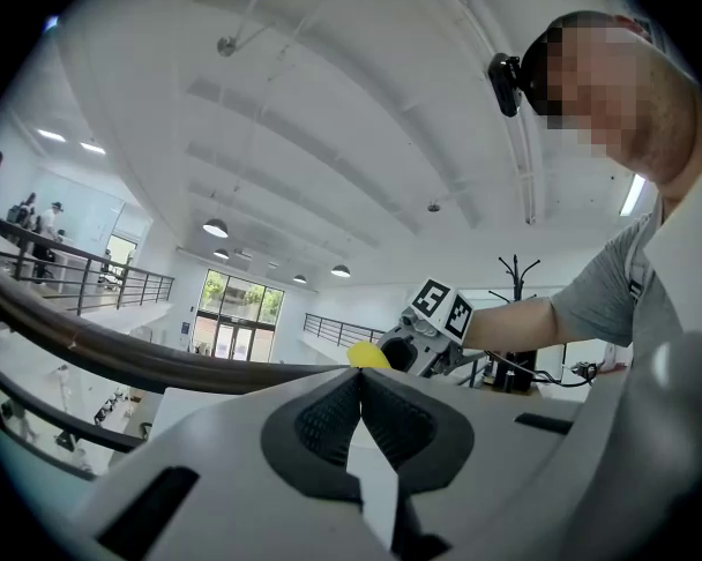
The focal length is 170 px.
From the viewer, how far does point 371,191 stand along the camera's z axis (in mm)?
3327

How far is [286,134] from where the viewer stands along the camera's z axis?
2.25m

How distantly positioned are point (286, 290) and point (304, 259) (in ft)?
4.94

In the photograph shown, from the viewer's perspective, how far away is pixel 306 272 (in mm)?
7243

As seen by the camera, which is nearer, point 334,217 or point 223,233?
point 223,233

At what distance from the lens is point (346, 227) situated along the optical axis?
477.9cm

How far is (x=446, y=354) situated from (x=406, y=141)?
2.73m

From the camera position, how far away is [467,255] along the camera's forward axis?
11.661 ft

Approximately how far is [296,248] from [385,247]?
3.22 metres

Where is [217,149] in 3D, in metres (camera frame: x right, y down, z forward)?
(-2.726, -2.665, 2.567)

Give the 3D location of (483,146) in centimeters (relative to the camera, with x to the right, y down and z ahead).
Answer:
(180.8, -188.5, 169.2)

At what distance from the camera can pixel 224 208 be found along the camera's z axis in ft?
14.04

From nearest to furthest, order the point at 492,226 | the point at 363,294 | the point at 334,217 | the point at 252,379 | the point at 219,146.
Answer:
the point at 252,379
the point at 219,146
the point at 492,226
the point at 334,217
the point at 363,294

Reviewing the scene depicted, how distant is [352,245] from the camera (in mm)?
5650

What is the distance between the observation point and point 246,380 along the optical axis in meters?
0.30

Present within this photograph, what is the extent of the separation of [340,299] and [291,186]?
4.01 m

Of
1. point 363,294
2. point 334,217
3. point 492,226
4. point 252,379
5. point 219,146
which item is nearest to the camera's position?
point 252,379

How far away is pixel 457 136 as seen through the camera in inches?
68.46

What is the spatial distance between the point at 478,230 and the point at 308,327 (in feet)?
21.57

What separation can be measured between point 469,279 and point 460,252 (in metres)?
0.72

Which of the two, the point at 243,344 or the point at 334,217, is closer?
the point at 334,217

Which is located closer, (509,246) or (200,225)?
(509,246)

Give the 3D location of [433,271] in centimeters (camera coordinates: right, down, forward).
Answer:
(205.4, -22.1, 408.2)
